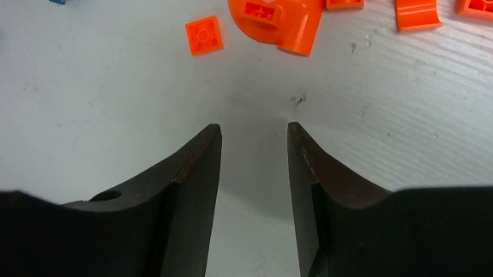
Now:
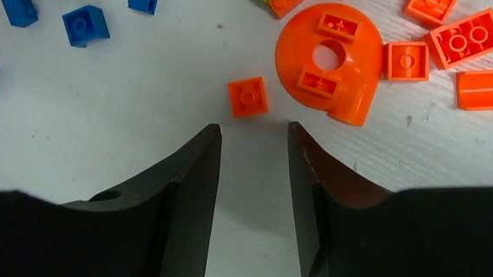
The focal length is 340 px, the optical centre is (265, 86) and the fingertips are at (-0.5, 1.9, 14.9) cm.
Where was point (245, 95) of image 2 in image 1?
[201, 34]
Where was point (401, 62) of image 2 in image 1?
out of view
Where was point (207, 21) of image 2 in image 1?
out of view
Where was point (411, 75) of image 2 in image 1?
[348, 1]
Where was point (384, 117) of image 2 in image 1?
[329, 46]
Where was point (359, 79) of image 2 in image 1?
[301, 8]
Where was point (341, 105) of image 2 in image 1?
[287, 35]
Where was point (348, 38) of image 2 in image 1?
out of view
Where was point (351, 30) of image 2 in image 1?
out of view
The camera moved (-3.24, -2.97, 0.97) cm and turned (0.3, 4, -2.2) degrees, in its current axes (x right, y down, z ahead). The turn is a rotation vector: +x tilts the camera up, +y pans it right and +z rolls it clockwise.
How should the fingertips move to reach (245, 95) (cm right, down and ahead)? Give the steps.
In image 1: (201, 34)
Lens distortion: small
Corrected for the turn = (201, 34) rotated by (-0.3, -4, 2.2) degrees = (178, 32)
Shift in x = 178 - 245 = -67 px
Pixels from centre = 178 - 265 = -87 px
Depth = (focal length * move right - pixels from centre * move ahead) / shift = (340 * (-3.24) - (-87) * 0.97) / (-67) = (-1101.6 - (-84.39)) / (-67) = -1017.21 / (-67) = 15.2 cm
Right of the camera = (x - centre x) * depth / focal length = (245 - 265) * 15.2 / 340 = -0.9 cm
Down from the camera = (y - centre y) * depth / focal length = (95 - 86) * 15.2 / 340 = 0.4 cm
From the fingertips = (right, down, depth) - fingertips = (-0.9, 0.4, 15.2) - (-0.5, 1.9, 14.9) = (-0.4, -1.5, 0.3) cm
Between the fingers? maybe
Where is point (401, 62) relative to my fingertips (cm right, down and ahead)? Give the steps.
In image 1: out of view, so can't triangulate
Depth by eye ~ 13.6 cm
Right of the camera = (x - centre x) * depth / focal length = (401 - 265) * 13.6 / 340 = 5.4 cm
Down from the camera = (y - centre y) * depth / focal length = (62 - 86) * 13.6 / 340 = -1.0 cm
From the fingertips = (right, down, depth) - fingertips = (5.4, -1.0, 13.6) - (-0.5, 1.9, 14.9) = (5.9, -2.9, -1.3) cm
Between the fingers? no
